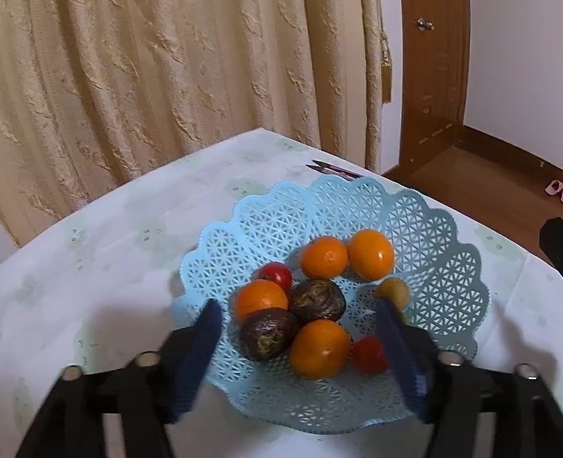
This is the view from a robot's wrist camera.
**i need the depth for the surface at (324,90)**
Approximately 80.0 cm.

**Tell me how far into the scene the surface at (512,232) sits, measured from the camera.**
It's 120.0 cm away.

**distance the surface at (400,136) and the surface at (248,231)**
roughly 140.1 cm

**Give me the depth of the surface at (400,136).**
Maybe 138.0 cm.

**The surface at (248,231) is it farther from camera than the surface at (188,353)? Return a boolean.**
True

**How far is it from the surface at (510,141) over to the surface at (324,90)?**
roughly 182.2 cm

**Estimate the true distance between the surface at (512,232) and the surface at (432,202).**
Roughly 141.9 cm in a straight line.

